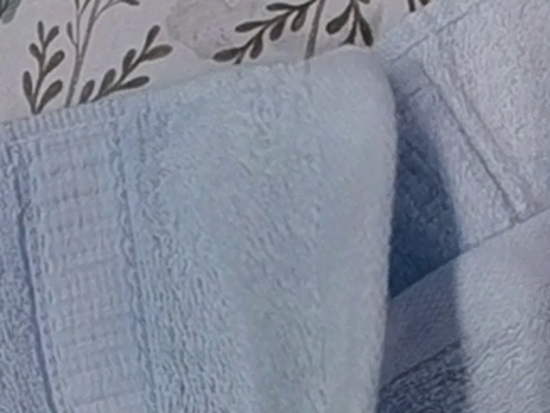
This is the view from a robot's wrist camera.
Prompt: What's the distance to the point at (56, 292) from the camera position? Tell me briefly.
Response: The depth is 0.121 meters.

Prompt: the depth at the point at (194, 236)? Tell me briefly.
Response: The camera is 0.119 meters from the point at (194, 236).

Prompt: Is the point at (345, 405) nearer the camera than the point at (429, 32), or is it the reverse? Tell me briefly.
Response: It's the point at (345, 405).

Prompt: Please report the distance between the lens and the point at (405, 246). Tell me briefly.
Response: It's 0.120 meters away.

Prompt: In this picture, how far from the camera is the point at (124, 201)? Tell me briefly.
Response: Close to 0.123 meters.

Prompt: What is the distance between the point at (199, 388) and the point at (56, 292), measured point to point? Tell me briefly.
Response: Just about 0.039 meters.

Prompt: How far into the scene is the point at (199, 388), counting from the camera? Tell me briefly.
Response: Estimated at 0.116 meters.

